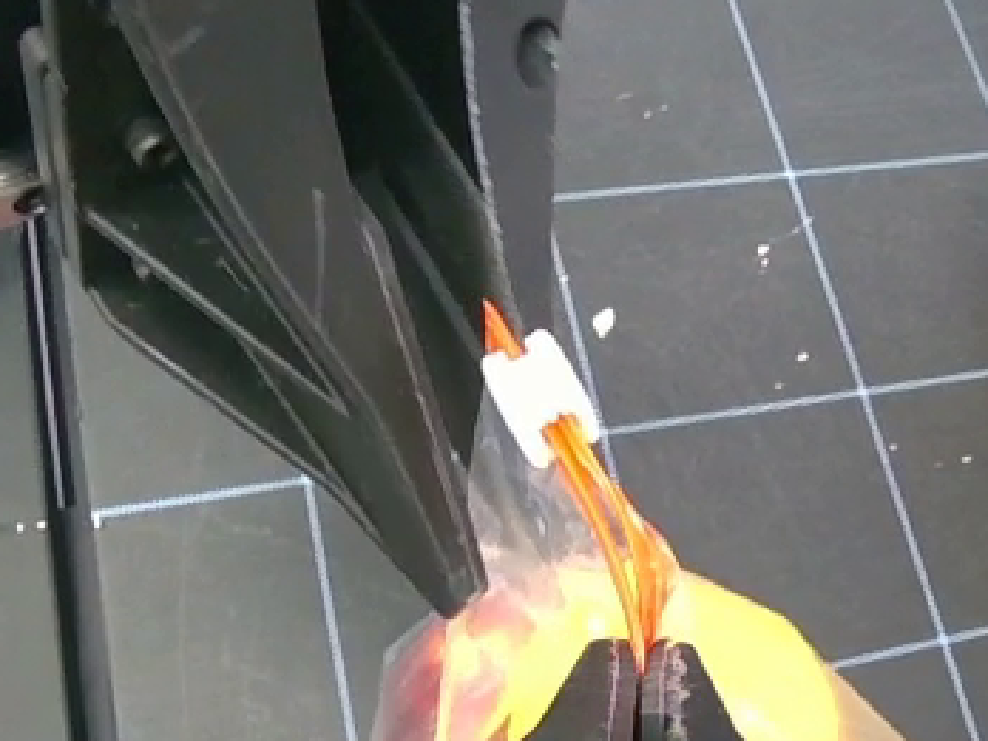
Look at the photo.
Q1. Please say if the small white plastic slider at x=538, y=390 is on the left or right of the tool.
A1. left

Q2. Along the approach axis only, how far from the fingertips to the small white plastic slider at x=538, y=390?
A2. 21 mm

